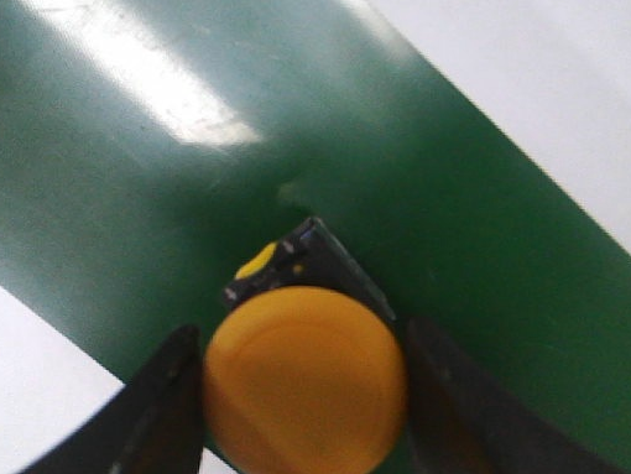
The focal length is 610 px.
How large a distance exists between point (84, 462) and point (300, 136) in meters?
0.145

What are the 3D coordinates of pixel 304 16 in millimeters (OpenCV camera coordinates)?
(-3, -72, 197)

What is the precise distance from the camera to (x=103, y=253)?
0.201 meters

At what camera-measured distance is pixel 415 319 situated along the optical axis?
0.360ft

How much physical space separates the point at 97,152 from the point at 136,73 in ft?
0.095

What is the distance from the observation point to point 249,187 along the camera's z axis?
203mm

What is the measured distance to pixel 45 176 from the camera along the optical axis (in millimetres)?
196

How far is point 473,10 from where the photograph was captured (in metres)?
0.272

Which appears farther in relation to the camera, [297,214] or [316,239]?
[297,214]

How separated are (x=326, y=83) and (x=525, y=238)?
0.087 m

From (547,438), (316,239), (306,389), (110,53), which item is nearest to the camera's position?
(547,438)

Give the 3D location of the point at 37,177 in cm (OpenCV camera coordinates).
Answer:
(-9.0, -1.9, 19.6)

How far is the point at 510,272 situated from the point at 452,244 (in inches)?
0.91

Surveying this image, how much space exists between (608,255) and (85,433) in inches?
7.61

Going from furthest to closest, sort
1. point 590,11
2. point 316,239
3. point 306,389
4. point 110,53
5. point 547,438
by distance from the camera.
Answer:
point 590,11 > point 110,53 > point 316,239 > point 306,389 > point 547,438

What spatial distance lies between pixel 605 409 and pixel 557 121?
128mm

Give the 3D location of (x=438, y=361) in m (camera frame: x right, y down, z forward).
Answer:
(0.019, 0.019, 0.096)

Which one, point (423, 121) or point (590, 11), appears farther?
point (590, 11)

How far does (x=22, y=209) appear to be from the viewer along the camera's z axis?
19.7cm

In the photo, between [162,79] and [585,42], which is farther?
[585,42]

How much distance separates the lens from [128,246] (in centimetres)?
20.2

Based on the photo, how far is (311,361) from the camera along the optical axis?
0.101 metres

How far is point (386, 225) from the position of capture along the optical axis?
0.687ft
